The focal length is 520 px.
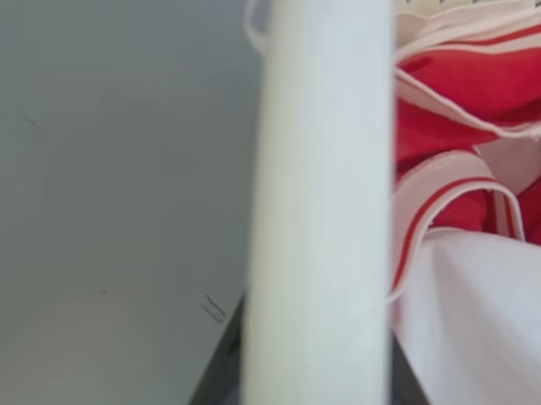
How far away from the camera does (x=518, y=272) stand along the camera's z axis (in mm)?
141

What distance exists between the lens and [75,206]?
22.8 centimetres

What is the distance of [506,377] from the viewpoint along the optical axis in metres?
0.135

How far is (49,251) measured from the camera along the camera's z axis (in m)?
0.223

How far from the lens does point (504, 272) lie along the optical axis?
0.140 metres

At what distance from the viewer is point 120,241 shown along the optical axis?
22.5 centimetres

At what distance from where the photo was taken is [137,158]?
0.233m

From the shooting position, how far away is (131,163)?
233mm
